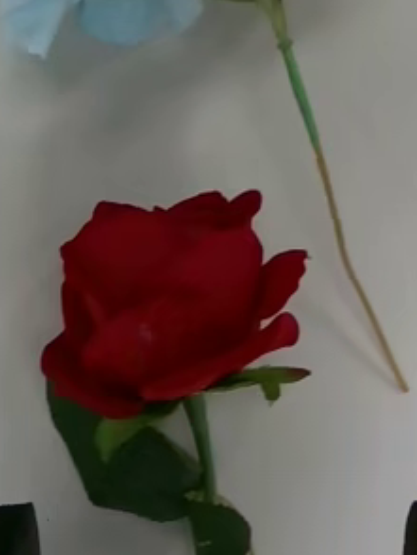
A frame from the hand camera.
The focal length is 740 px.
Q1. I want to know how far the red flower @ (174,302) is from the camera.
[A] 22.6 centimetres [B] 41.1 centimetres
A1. A

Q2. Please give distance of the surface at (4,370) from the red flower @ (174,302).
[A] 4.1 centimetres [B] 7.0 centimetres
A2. B

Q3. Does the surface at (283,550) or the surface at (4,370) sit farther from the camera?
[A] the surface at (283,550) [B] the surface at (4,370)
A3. A

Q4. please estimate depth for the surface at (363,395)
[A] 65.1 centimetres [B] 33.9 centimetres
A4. B

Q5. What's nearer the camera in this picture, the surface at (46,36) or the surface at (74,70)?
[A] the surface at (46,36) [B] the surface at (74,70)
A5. A

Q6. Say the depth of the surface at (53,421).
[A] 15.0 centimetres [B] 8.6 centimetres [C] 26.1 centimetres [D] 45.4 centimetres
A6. C

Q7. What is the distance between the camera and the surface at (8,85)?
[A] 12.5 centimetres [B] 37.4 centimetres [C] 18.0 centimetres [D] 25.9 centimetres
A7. D

